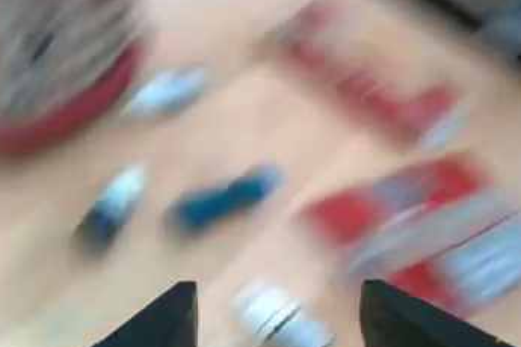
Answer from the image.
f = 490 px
Relative to the jaws and in their own frame, the popcorn bag at <2, 61> is 0.113 m left, 0.045 m up and 0.130 m forward.
